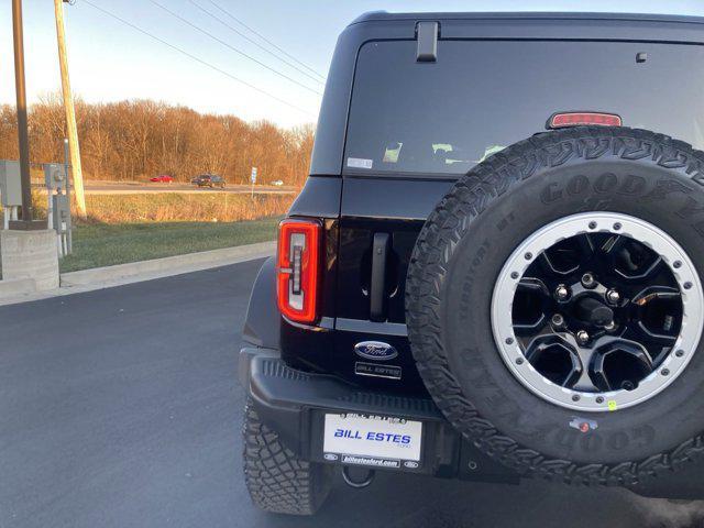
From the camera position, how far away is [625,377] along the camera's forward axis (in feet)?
5.68

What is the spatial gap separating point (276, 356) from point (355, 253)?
0.58 m

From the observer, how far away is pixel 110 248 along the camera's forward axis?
430 inches

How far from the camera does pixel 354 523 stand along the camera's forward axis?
256 cm

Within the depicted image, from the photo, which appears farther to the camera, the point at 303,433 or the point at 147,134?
the point at 147,134

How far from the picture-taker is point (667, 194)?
155cm

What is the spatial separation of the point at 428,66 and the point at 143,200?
1132 inches

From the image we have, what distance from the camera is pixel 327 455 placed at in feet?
6.59

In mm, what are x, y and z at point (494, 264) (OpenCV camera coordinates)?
(414, 2, 1636)

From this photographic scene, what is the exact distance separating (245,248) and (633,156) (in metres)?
11.1

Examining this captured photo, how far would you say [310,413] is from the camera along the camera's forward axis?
6.49 ft

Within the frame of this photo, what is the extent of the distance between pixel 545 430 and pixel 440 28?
58.9 inches

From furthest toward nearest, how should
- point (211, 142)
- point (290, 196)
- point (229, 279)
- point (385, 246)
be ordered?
point (211, 142)
point (290, 196)
point (229, 279)
point (385, 246)

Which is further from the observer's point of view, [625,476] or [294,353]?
[294,353]

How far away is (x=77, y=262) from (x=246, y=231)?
20.9ft

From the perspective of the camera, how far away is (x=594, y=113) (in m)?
2.07

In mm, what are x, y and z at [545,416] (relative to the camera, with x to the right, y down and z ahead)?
(562, 444, 1638)

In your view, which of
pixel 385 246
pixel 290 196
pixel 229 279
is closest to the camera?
pixel 385 246

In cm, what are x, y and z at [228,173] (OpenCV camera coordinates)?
(-1490, -1093, 6775)

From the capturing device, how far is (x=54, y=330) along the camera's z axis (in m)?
5.61

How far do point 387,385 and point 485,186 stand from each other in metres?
0.82

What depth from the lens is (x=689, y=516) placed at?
260 centimetres

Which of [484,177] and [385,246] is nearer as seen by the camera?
[484,177]
